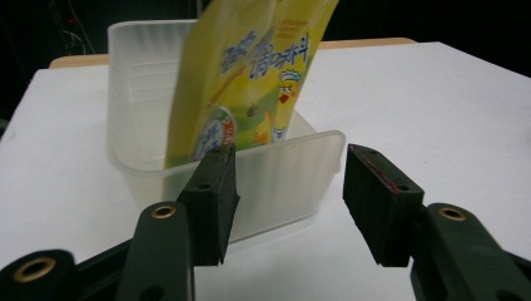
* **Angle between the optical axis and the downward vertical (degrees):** 50
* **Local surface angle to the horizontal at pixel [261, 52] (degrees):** 77
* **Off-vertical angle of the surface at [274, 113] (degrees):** 13
